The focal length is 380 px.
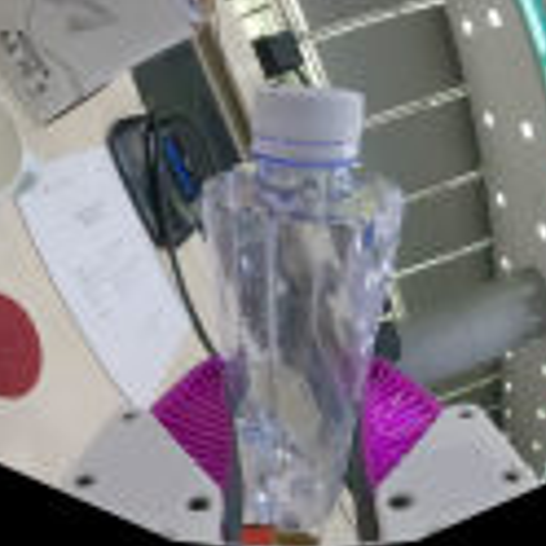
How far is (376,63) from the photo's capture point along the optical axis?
4.411 meters

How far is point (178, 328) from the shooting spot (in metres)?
0.555

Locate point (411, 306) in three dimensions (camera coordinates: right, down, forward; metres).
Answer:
(2.565, 0.681, 6.885)

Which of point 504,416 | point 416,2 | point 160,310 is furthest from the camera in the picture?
point 504,416

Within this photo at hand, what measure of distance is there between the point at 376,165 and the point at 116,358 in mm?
5442

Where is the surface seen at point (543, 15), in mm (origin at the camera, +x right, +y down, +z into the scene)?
(2212, -1983, 1982)

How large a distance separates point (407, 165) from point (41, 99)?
220.31 inches

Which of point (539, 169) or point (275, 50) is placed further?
point (275, 50)

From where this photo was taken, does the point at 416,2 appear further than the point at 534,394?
No

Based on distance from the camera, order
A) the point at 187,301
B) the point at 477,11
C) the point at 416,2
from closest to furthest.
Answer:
the point at 187,301 < the point at 477,11 < the point at 416,2

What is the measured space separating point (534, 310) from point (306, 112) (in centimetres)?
519.3

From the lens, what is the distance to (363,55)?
435.0 centimetres

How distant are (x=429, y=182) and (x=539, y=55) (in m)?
3.080

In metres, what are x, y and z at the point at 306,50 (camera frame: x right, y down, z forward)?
(0.402, -2.839, 4.352)

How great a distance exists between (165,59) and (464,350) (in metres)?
4.487

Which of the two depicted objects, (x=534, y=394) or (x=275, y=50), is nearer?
(x=275, y=50)

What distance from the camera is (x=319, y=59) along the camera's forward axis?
4.420m

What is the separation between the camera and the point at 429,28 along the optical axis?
4.048 m

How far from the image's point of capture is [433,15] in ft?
12.867

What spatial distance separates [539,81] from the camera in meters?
2.598

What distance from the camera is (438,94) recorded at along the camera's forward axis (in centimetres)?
460.4

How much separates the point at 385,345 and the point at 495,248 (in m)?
3.687

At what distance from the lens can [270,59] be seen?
4143 mm
